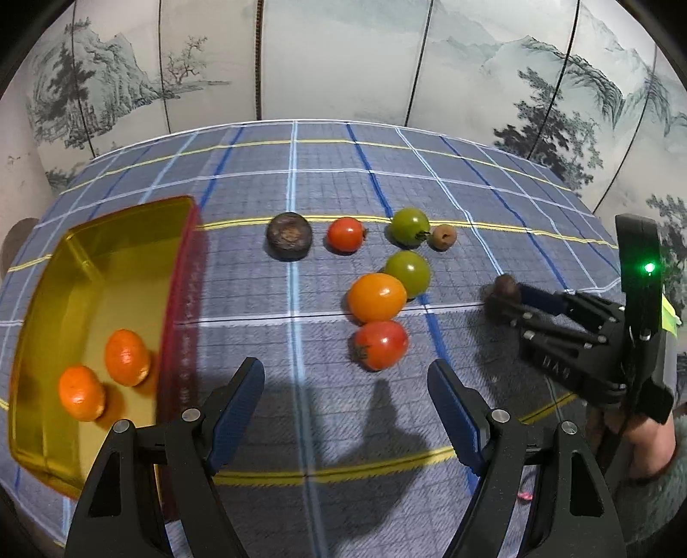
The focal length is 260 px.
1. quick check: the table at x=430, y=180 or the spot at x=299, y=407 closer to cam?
It looks like the spot at x=299, y=407 is nearer.
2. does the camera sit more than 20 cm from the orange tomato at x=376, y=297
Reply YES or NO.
NO
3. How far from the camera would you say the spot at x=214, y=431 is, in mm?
Around 64 mm.
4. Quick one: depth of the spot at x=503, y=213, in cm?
Maybe 31.8 cm.
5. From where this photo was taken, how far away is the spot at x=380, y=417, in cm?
Close to 15.0 cm.
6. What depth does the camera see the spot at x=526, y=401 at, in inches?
Depth: 6.3 in.
